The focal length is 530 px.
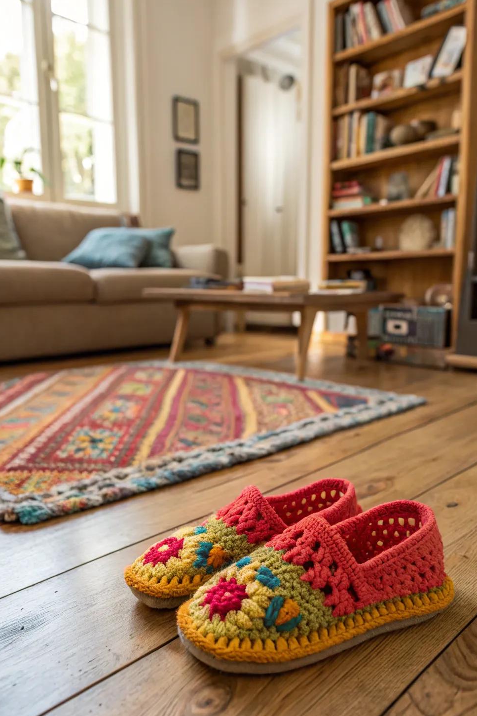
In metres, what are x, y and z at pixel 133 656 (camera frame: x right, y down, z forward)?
(-0.11, 0.30, 0.54)

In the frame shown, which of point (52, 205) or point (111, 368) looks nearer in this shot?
point (111, 368)

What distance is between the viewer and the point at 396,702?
483mm

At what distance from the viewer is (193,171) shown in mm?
4031

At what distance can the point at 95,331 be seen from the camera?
8.54 ft

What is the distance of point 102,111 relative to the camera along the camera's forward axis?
12.0ft

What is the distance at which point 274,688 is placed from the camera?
501 millimetres

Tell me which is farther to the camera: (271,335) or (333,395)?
(271,335)

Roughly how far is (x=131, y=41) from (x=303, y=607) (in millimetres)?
3955

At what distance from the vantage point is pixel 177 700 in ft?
1.58

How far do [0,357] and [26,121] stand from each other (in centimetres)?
179

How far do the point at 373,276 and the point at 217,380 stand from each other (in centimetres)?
163

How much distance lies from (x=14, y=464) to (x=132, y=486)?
28 centimetres

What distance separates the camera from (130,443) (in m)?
1.22

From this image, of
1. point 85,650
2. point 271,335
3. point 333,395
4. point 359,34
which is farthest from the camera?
point 271,335

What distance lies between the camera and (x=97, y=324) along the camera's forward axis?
8.54ft

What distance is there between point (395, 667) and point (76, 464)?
0.73 meters

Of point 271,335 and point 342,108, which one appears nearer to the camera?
point 342,108

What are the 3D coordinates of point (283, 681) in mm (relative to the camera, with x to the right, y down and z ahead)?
(43, 307, 510)

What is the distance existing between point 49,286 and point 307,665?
2.17 m

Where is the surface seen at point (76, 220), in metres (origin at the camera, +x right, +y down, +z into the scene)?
(-0.96, -0.81, 3.15)

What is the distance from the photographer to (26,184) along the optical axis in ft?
10.4

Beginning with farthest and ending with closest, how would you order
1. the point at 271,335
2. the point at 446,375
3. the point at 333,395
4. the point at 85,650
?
the point at 271,335 → the point at 446,375 → the point at 333,395 → the point at 85,650
